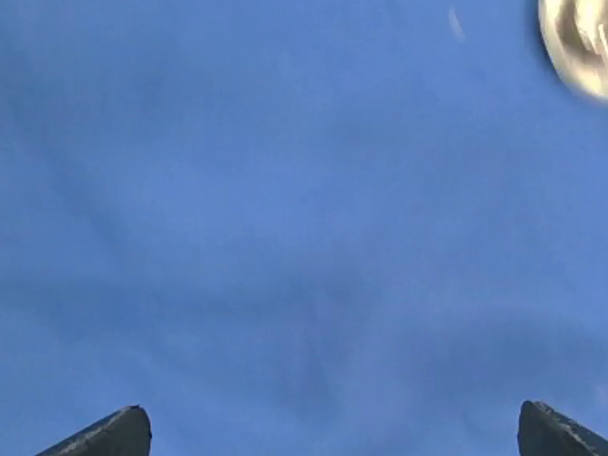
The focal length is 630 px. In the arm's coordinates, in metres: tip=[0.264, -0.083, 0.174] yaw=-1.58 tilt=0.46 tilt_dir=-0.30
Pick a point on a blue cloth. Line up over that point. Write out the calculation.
Blue cloth: pixel (270, 185)
Where the gripper would land: (298, 223)
Error right in the image ≈ -0.012 m
Error up in the image ≈ 0.019 m
Image right, in the arm's axes = (cos(yaw), sin(yaw)) = (cos(-1.58), sin(-1.58)) = (-0.009, -1.000)
Image up, in the arm's axes = (-sin(yaw), cos(yaw)) = (1.000, -0.009)
Move = error right * image right + error up * image up = -0.012 * (-0.009, -1.000) + 0.019 * (1.000, -0.009) = (0.019, 0.012) m
Target = tip + move = (0.264, -0.083) + (0.019, 0.012) = (0.283, -0.071) m
Distance to move = sqrt(0.019^2 + 0.012^2) = 0.022 m
Already lined up (within 0.02 m)? 0.022 >= 0.02, so no
